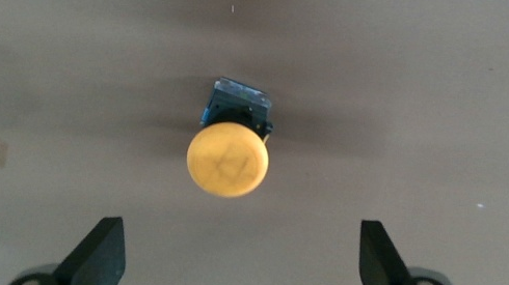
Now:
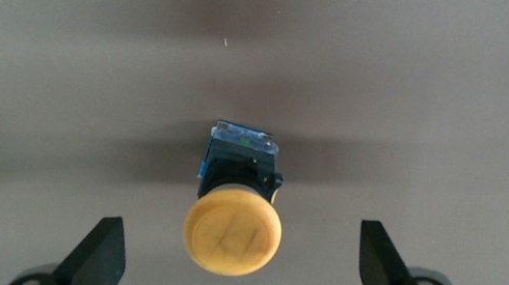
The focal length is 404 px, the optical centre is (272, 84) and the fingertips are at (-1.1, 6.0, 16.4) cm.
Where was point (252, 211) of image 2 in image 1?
[245, 142]
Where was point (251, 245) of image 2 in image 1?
[243, 170]
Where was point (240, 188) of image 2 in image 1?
[236, 124]
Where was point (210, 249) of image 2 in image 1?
[208, 171]
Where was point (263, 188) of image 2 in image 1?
[256, 131]
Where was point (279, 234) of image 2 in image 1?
[266, 164]
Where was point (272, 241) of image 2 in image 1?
[260, 169]
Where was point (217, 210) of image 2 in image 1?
[217, 139]
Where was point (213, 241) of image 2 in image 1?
[212, 165]
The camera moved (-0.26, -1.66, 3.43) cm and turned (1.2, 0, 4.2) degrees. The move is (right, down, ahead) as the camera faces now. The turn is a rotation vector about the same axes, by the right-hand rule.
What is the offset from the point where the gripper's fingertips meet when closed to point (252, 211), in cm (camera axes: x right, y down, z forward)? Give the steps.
In image 1: (245, 142)
Lens distortion: small
Without the rotation = (245, 142) rotated by (-1.2, 0, -4.2) degrees = (250, 152)
Parallax in y = 152 − 211 = -59 px
Pixels from centre = 152 − 84 = 68 px
Depth = (focal length × move down − pixels from centre × move ahead) / parallax = (404 × (-1.66) − 68 × 3.43) / (-59) = (-670.64 − 233.24) / (-59) = -903.88 / (-59) = 15.3 cm
Right of the camera = (x − centre x) × depth / focal length = (252 − 272) × 15.3 / 404 = -0.8 cm
Down from the camera = (y − centre y) × depth / focal length = (211 − 84) × 15.3 / 404 = 4.8 cm
Offset = (right, down, depth) − fingertips = (-0.8, 4.8, 15.3) − (-1.1, 6.0, 16.4) = (0.3, -1.2, -1.1) cm
Between the fingers? maybe
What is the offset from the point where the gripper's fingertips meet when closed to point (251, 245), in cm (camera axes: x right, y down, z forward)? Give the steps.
In image 1: (243, 170)
Lens distortion: small
Without the rotation = (243, 170) rotated by (-1.2, 0, -4.2) degrees = (250, 181)
Parallax in y = 181 − 245 = -64 px
Pixels from centre = 181 − 84 = 97 px
Depth = (focal length × move down − pixels from centre × move ahead) / parallax = (404 × (-1.66) − 97 × 3.43) / (-64) = (-670.64 − 332.71) / (-64) = -1003.35 / (-64) = 15.7 cm
Right of the camera = (x − centre x) × depth / focal length = (251 − 272) × 15.7 / 404 = -0.8 cm
Down from the camera = (y − centre y) × depth / focal length = (245 − 84) × 15.7 / 404 = 6.3 cm
Offset = (right, down, depth) − fingertips = (-0.8, 6.3, 15.7) − (-1.1, 6.0, 16.4) = (0.3, 0.3, -0.7) cm
Between the fingers? yes
